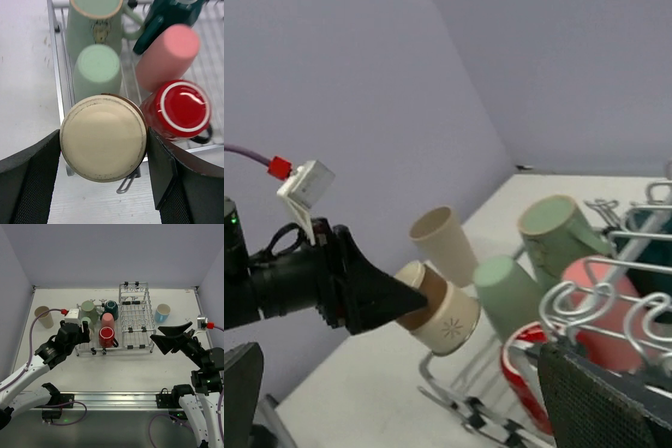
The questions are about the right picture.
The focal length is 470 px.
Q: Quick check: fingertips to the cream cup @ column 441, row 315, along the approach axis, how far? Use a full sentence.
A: The forward offset of the cream cup @ column 441, row 315 from the gripper's fingertips along the approach axis is 18.8 centimetres.
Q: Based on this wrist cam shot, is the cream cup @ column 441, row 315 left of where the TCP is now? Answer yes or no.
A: no
